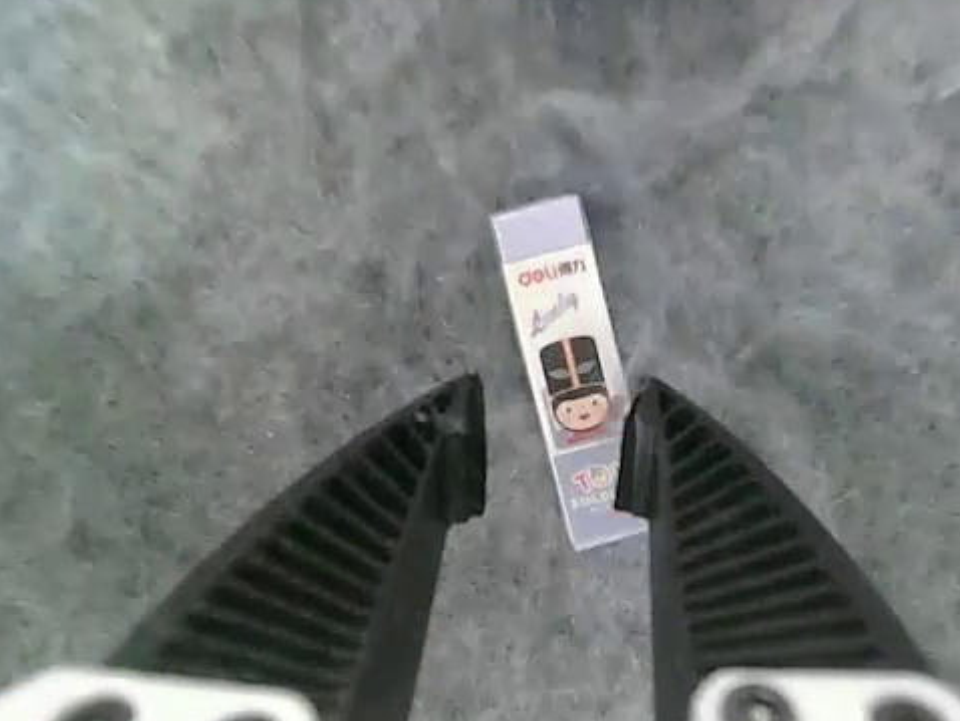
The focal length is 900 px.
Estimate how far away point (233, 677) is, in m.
0.078
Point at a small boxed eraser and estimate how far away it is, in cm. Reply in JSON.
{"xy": [575, 376], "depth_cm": 16.1}
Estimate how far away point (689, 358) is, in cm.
16.7
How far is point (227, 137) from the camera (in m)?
0.166
